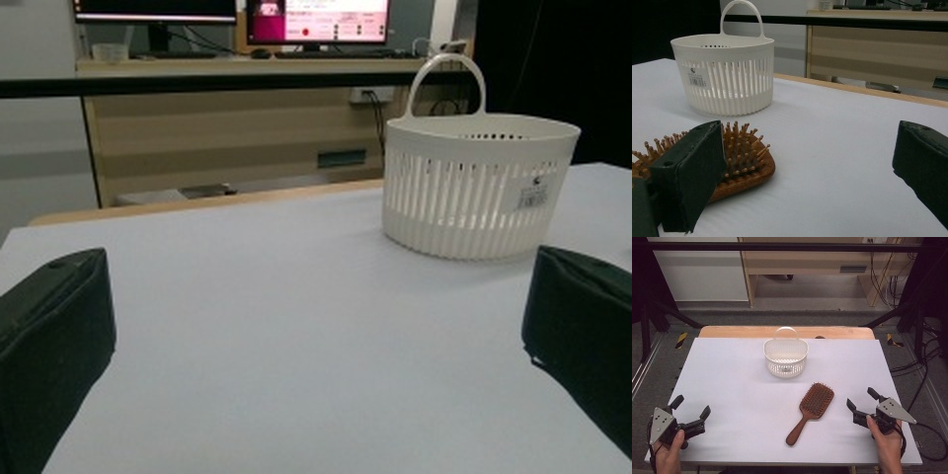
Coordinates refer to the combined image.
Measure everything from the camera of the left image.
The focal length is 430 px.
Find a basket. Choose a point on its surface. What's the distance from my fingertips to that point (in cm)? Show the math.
Where the fingertips would meet: pixel (307, 265), depth ≈ 11.4 cm
Basket: pixel (477, 182), depth ≈ 32.2 cm
Ahead = object depth − fingertip depth = 32.2 − 11.4 = 20.8 cm
Right of the fingertips ≈ 14.5 cm
Down from the fingertips ≈ -4.9 cm
Total distance = √(ahead² + right² + down²) = √(20.8² + 14.5² + (-4.9)²) = 25.8 cm
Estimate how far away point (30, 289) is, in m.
0.072
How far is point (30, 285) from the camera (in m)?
0.073
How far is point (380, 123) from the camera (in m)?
1.672
